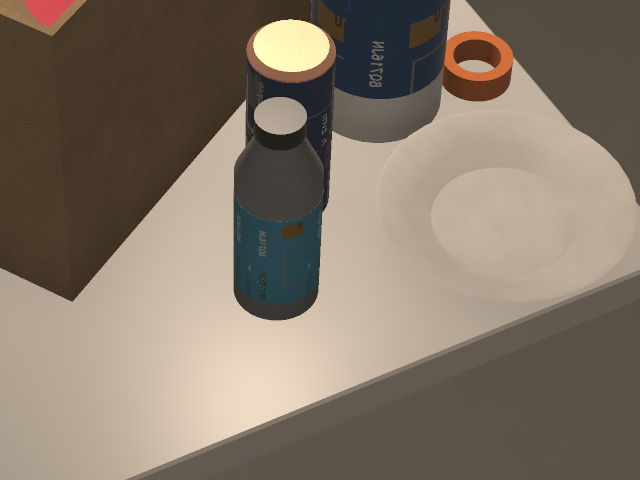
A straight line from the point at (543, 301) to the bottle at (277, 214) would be 0.2 m long.
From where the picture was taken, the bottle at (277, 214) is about 1.3 m away.
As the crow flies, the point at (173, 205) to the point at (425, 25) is 0.2 m.
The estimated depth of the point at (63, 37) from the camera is 1.2 m.
